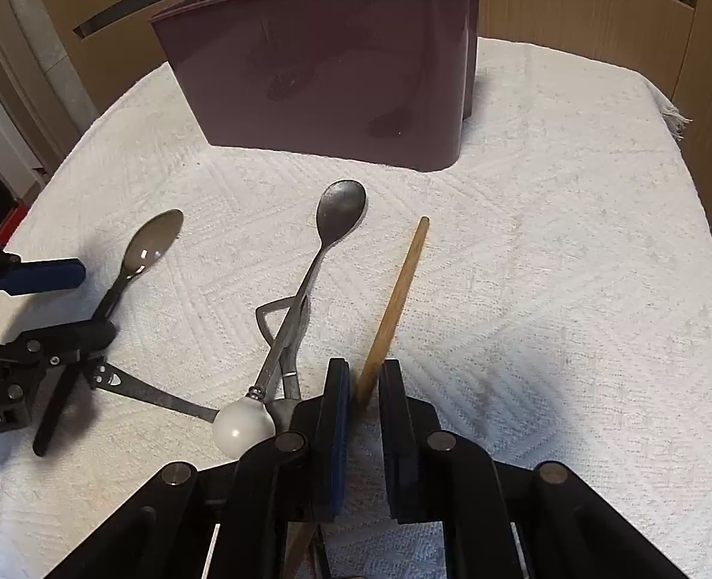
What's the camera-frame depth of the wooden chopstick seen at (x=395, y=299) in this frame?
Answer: 5.8 in.
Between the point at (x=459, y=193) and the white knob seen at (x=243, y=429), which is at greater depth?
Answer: The point at (x=459, y=193).
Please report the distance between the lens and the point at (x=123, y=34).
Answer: 15.4 in.
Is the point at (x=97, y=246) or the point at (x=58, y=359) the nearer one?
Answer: The point at (x=58, y=359).
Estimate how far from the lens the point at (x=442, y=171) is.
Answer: 7.3 in.
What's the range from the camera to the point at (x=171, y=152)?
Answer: 9.6 in.
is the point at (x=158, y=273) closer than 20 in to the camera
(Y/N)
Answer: Y.
